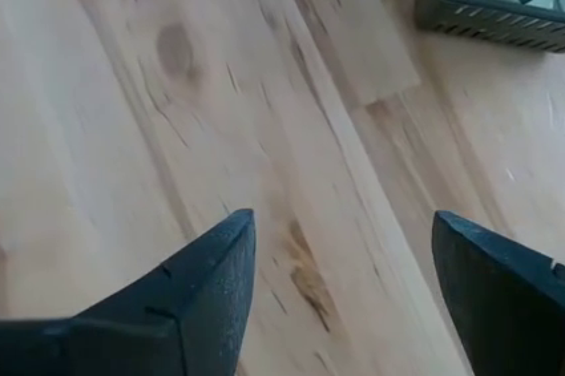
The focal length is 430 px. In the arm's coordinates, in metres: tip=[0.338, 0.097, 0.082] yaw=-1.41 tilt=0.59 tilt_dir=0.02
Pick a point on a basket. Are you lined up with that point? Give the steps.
Basket: pixel (453, 12)
Going straight down, the gripper lands at: (312, 236)
Offset right in the image ≈ 0.062 m
Offset up in the image ≈ 0.101 m
Image right, in the arm's axes = (cos(yaw), sin(yaw)) = (cos(-1.41), sin(-1.41)) = (0.160, -0.987)
Image up, in the arm's axes = (-sin(yaw), cos(yaw)) = (0.987, 0.160)
Move = offset right × image right + offset up × image up = 0.062 × (0.160, -0.987) + 0.101 × (0.987, 0.160) = (0.110, -0.045) m
Target = tip + move = (0.338, 0.097) + (0.110, -0.045) = (0.448, 0.052) m
Distance to move = √(0.110² + (-0.045)²) = 0.119 m
Lined up (within 0.02 m)? 0.119 ≥ 0.02, so no
